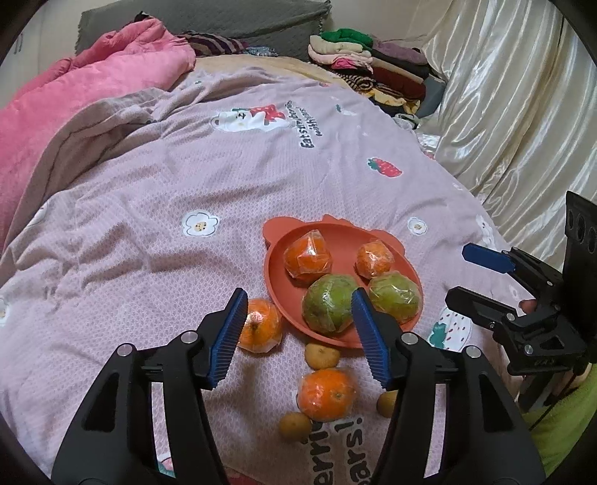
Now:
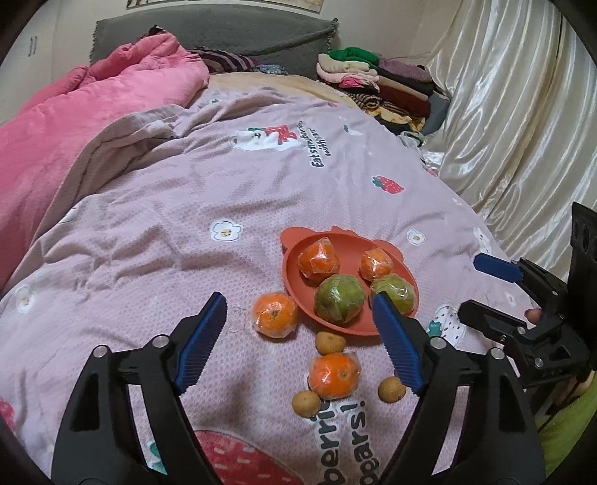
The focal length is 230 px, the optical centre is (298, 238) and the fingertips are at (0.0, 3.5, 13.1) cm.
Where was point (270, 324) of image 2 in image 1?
[250, 338]
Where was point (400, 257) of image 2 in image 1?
[401, 250]
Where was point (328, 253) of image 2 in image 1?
[318, 249]
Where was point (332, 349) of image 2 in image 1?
[324, 364]
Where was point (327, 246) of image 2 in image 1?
[318, 240]
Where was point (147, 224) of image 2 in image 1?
[112, 221]
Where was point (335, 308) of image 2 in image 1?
[327, 317]
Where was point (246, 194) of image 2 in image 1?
[225, 180]
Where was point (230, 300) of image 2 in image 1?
[205, 306]
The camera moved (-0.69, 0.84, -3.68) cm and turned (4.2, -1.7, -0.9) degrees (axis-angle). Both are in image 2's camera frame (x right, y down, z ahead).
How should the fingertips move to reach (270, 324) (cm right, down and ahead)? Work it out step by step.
In image 1: (250, 338)
Lens distortion: too large to triangulate
Depth ≈ 17.3 cm
Right of the camera ≈ -2.2 cm
Down from the camera ≈ 6.8 cm
From the fingertips = (right, down, depth) - fingertips = (-2.2, 6.8, 17.3) - (0.0, 3.5, 13.1) = (-2.2, 3.3, 4.2) cm
Between the fingers? no
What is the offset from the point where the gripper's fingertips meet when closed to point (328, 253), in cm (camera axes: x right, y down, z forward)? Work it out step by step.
In image 1: (318, 249)
Lens distortion: small
Corrected for the turn = (318, 249) rotated by (-4.2, 1.7, 0.9) degrees = (325, 266)
Parallax in y = 266 - 253 = 13 px
Pixels from centre = 266 - 238 = 28 px
Depth = (focal length · move down - pixels from centre · move ahead) / parallax = (230 · 0.84 - 28 · (-3.68)) / 13 = (193.2 - (-103.04)) / 13 = 296.24 / 13 = 22.8 cm
Right of the camera = (x - centre x) · depth / focal length = (328 - 298) · 22.8 / 230 = 3.0 cm
Down from the camera = (y - centre y) · depth / focal length = (253 - 238) · 22.8 / 230 = 1.5 cm
From the fingertips = (right, down, depth) - fingertips = (3.0, 1.5, 22.8) - (0.0, 3.5, 13.1) = (3.0, -2.0, 9.7) cm
Between the fingers? no
